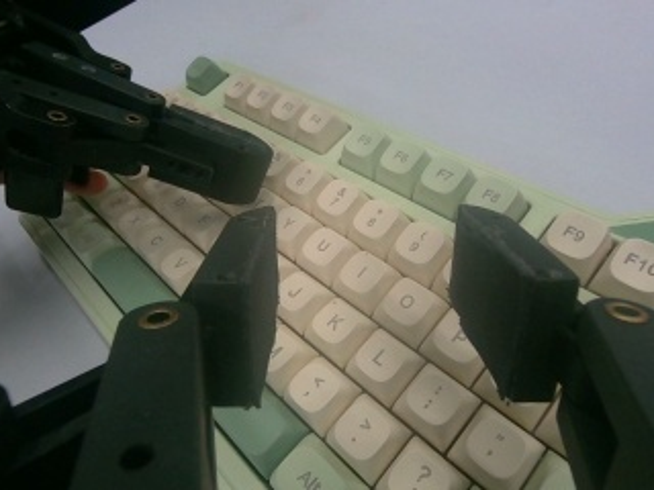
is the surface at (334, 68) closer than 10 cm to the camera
No
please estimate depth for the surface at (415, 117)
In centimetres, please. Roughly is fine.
24 cm
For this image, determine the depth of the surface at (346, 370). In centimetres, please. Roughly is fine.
13 cm
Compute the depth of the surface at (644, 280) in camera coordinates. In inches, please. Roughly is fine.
5 in
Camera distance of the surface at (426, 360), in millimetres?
130 mm
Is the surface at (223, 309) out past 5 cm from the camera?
Yes
